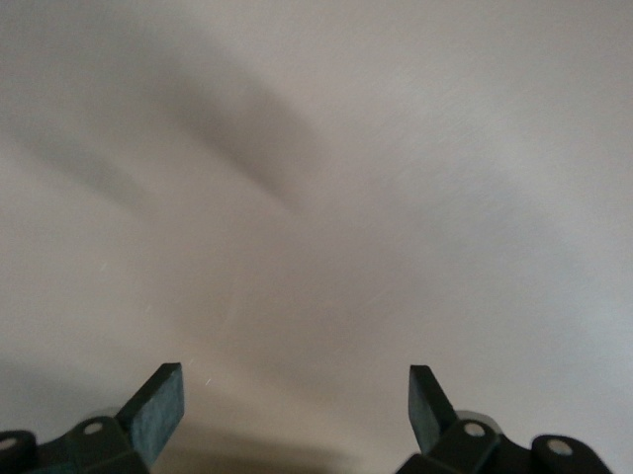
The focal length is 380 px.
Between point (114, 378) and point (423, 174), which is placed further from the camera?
point (114, 378)

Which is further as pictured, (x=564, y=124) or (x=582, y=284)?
(x=582, y=284)

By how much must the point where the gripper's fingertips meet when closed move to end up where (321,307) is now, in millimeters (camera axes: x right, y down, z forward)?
(12, -13, 118)

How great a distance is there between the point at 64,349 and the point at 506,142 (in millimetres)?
340

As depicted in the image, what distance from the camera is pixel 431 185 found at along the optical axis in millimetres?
241

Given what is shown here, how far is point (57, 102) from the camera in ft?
0.664

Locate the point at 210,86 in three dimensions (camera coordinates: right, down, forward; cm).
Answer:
(-5.9, -8.3, 20.4)

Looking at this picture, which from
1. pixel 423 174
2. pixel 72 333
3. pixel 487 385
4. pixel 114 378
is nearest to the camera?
pixel 423 174

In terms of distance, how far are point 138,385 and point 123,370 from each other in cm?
1.9

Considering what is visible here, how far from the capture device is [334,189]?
9.35 inches

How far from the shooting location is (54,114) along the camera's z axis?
0.673 feet

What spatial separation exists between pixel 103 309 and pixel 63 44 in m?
0.169

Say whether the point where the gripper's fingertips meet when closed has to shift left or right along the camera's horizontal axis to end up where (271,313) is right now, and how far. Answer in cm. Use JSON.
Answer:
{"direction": "left", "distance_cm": 2.5}

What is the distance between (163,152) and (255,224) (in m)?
0.069

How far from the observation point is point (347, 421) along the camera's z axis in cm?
34.9

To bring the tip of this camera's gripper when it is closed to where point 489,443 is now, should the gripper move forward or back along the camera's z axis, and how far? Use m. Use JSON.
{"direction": "back", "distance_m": 0.066}

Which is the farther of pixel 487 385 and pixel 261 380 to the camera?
pixel 487 385

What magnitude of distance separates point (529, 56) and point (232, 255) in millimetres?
210

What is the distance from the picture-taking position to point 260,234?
25.0 cm

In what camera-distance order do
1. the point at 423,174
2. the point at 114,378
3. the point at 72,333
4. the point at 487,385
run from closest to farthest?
the point at 423,174 → the point at 72,333 → the point at 114,378 → the point at 487,385

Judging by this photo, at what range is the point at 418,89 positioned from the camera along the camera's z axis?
0.696 ft

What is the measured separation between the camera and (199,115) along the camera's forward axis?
0.691 feet

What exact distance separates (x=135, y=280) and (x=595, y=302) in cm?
34.6

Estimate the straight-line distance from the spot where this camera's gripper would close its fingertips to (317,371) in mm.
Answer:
157

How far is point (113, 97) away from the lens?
203 millimetres

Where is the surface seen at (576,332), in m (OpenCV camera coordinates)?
(0.212, 0.075, 0.314)

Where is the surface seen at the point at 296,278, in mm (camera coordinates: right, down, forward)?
(-16, 26, 268)
